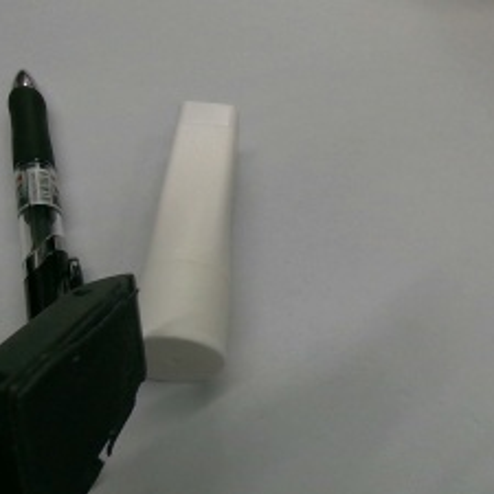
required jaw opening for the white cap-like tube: 2.0 cm
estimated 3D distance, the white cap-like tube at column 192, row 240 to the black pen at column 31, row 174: 6.1 cm
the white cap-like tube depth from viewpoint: 12.5 cm
